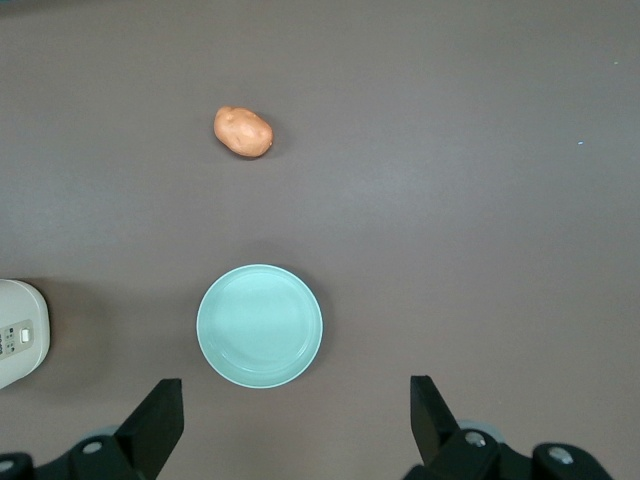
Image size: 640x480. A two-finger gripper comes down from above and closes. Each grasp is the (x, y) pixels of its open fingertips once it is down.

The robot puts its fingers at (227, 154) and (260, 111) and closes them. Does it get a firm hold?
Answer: Yes

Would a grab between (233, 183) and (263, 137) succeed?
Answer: No

